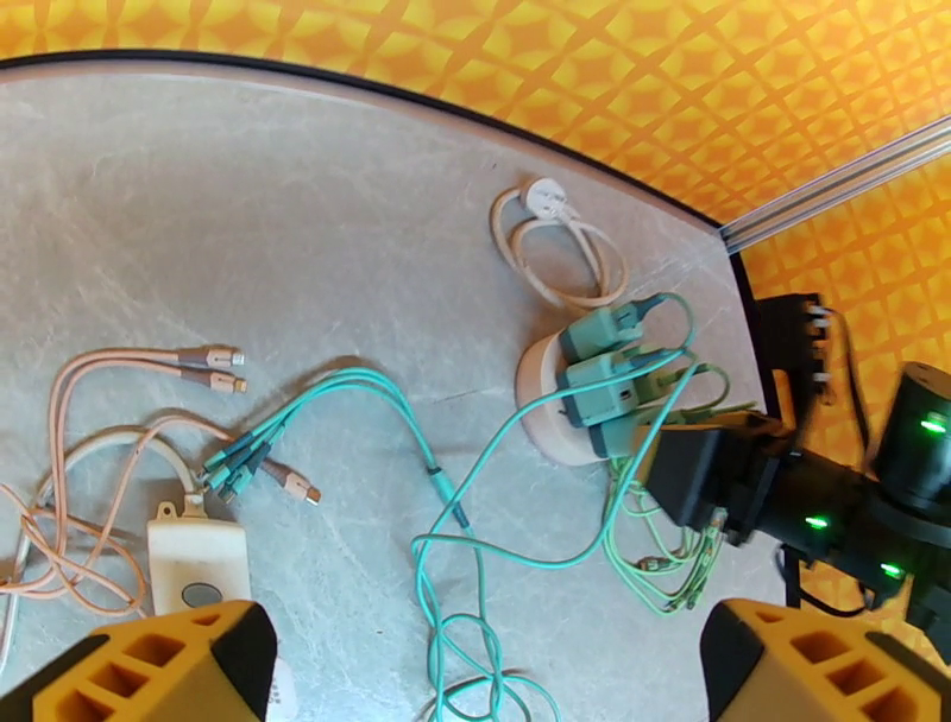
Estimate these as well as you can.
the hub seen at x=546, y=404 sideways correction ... right 4.4 cm
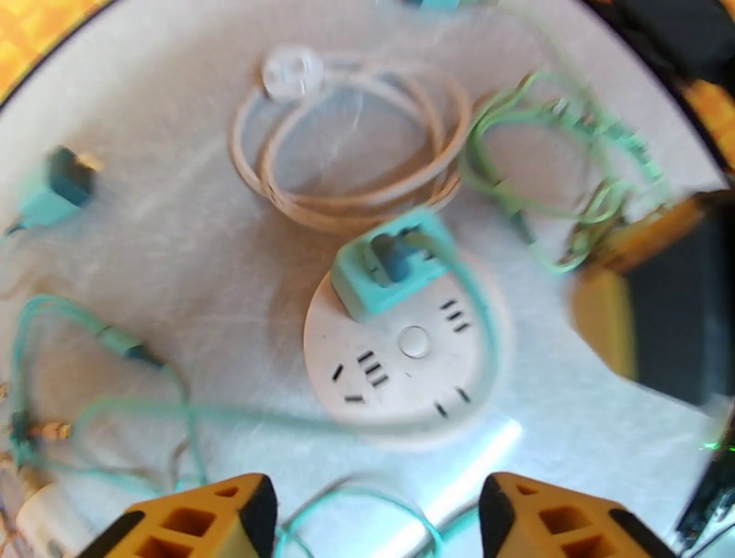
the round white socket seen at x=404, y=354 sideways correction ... right 1.3 cm
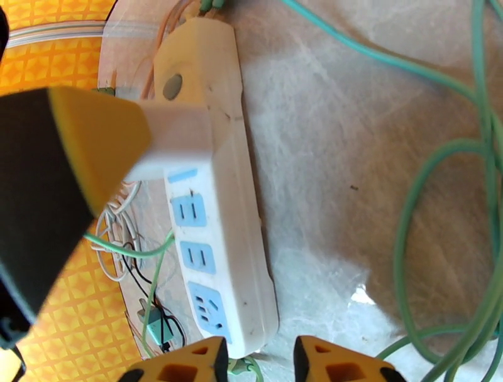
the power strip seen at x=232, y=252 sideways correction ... left 1.5 cm
